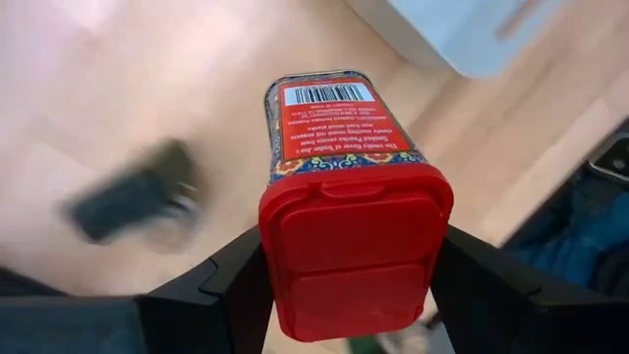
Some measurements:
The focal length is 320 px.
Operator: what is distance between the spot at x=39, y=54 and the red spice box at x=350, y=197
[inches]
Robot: Roughly 10.6 inches
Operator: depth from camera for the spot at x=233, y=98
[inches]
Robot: Roughly 10.0 inches
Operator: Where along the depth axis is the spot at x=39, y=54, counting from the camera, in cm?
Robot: Roughly 22.2 centimetres
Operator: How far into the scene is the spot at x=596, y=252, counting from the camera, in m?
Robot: Roughly 0.628 metres
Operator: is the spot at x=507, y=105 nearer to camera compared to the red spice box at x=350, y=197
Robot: No
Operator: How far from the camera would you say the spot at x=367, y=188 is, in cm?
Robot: Roughly 7.0 centimetres
